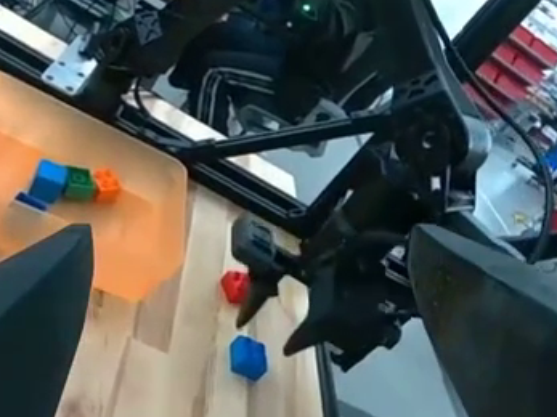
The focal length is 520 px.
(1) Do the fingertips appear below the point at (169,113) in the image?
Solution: Yes.
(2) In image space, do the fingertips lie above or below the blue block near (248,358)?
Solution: Above.
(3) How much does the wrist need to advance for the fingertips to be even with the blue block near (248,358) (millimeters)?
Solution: 324 mm.
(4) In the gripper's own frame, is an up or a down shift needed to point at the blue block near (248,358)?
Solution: Down.
